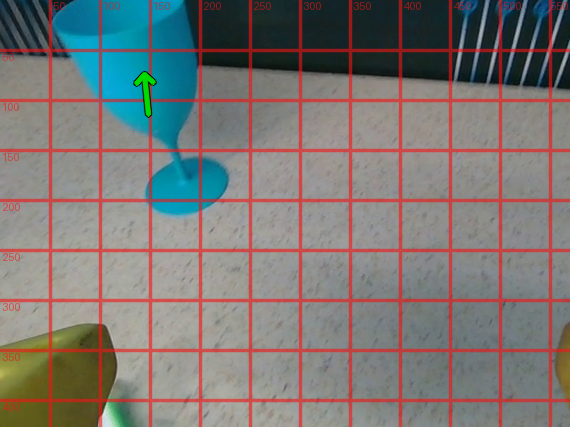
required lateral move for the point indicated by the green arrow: left
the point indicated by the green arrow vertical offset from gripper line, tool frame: up: 0.007 m
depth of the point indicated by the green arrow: 0.287 m
